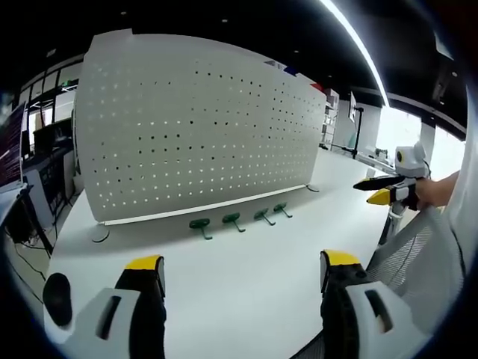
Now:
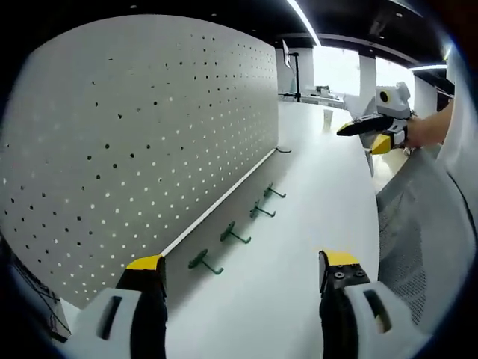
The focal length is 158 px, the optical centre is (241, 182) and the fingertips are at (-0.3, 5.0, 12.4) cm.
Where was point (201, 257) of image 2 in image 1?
[202, 224]
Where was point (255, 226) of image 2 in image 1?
[253, 226]
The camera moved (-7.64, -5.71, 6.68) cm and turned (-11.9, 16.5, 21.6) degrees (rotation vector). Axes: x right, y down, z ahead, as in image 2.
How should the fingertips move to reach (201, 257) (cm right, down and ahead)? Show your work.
Same point in image 1: (202, 224)
Lens distortion: too large to triangulate
Estimated depth ≈ 23.4 cm
Right of the camera ≈ -6.5 cm
Down from the camera ≈ 12.2 cm
Offset = (right, down, depth) - fingertips = (-6.5, 12.2, 23.4) - (-0.3, 5.0, 12.4) = (-6.2, 7.2, 11.0) cm
Between the fingers? no
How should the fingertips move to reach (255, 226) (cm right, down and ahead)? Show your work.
Same point in image 1: (253, 226)
Lens distortion: small
Without the rotation = (253, 226) rotated by (11.9, -16.5, -21.6) degrees = (217, 194)
Disparity in x = 217 - 255 = -38 px
Pixels from centre = 217 - 241 = -24 px
Depth = (focal length * move right - pixels from centre * move ahead) / disparity = (158 * (-7.64) - (-24) * 6.68) / (-38) = (-1207.12 - (-160.32)) / (-38) = -1046.8 / (-38) = 27.5 cm
Right of the camera ≈ 2.6 cm
Down from the camera ≈ 7.9 cm
Offset = (right, down, depth) - fingertips = (2.6, 7.9, 27.5) - (-0.3, 5.0, 12.4) = (2.9, 2.9, 15.1) cm
Between the fingers? no
